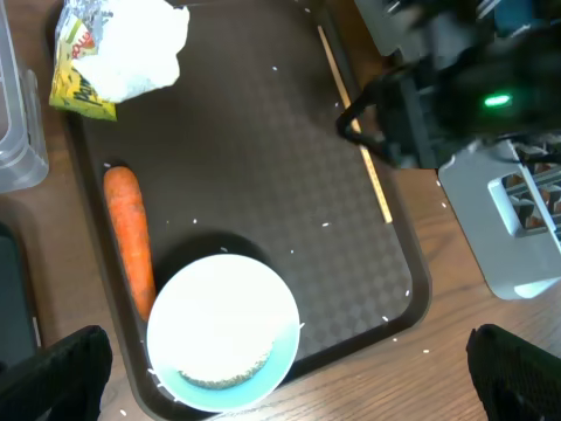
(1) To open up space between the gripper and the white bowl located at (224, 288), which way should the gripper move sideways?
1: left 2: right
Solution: 2
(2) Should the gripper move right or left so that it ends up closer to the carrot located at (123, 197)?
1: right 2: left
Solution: 2
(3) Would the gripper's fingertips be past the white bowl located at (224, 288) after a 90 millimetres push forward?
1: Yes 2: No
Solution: 2
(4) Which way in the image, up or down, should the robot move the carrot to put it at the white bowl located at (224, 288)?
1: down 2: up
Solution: 1
